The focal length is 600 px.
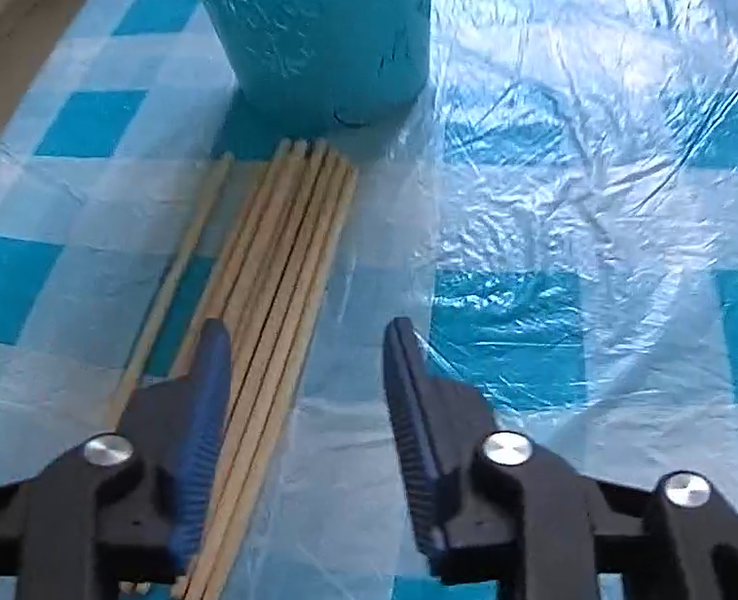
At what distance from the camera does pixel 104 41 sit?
0.34m

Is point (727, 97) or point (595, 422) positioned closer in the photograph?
point (595, 422)

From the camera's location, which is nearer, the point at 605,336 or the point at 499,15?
the point at 605,336

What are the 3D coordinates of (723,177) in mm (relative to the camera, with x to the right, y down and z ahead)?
(160, -47, 230)

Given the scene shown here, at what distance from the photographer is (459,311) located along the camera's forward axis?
0.702 ft

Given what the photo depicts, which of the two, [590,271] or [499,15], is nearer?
[590,271]

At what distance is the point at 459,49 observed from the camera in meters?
0.30

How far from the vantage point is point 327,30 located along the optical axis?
221mm

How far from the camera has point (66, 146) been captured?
0.29 metres

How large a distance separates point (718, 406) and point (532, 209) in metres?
0.11

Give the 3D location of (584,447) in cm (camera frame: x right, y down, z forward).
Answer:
(6.8, 4.8, 17.8)

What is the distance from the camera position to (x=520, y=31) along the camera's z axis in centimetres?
30.1

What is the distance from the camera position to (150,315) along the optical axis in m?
0.23

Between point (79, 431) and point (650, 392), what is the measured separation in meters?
0.20

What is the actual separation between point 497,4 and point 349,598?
12.35 inches

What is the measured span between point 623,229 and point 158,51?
0.28 m

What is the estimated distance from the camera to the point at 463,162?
25.4cm

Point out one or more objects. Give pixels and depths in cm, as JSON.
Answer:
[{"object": "table", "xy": [699, 173], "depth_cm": 23.3}, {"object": "chopsticks", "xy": [280, 310], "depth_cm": 21.8}]
